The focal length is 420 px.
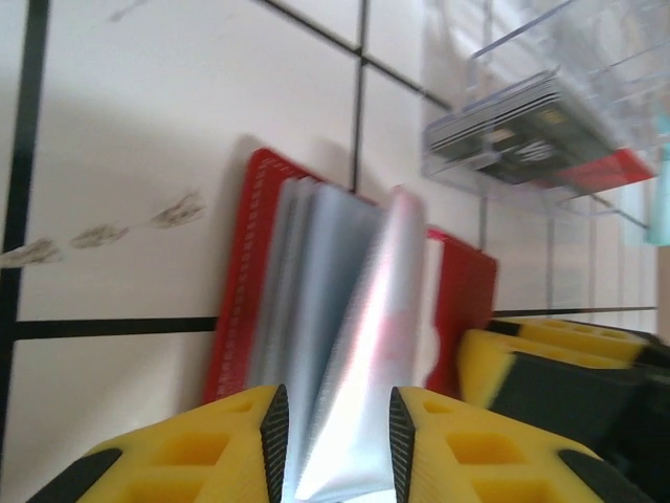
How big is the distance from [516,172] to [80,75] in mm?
200

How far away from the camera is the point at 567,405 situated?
13.5cm

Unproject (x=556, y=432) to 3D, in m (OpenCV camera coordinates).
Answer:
(0.075, 0.060, 0.138)

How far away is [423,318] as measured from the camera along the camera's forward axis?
0.166 metres

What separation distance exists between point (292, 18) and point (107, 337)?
112 millimetres

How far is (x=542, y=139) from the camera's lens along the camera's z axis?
7.12 inches

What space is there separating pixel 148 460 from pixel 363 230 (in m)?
0.091

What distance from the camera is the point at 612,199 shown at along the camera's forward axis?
40.5 cm

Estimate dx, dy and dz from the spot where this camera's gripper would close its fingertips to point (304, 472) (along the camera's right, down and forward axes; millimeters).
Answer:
(-9, 25, 19)

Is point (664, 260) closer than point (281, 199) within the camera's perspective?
No

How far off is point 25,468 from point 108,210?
58 mm

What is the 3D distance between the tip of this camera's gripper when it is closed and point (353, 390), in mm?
25

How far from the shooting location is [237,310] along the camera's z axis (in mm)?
117

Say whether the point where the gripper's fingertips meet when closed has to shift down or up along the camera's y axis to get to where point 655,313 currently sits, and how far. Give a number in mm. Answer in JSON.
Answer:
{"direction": "down", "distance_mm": 46}

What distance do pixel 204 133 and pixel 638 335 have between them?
18.7 cm

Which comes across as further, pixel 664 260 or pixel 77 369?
pixel 664 260

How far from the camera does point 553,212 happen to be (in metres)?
0.293

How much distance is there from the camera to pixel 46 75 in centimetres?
8.9

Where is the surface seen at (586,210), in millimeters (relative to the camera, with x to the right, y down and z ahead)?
(214, -37, 347)

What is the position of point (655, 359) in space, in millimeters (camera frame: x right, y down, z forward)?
(124, 41, 158)

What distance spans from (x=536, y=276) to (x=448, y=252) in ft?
0.412

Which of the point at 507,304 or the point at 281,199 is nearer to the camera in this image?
the point at 281,199

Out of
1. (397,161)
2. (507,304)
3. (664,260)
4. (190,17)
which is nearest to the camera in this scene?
(190,17)

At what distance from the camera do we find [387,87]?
169 millimetres

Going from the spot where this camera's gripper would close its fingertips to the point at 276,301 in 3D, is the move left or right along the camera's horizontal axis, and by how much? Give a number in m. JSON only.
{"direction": "left", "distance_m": 0.018}

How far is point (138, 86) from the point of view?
0.102m

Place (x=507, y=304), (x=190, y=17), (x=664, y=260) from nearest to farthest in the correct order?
(x=190, y=17)
(x=507, y=304)
(x=664, y=260)
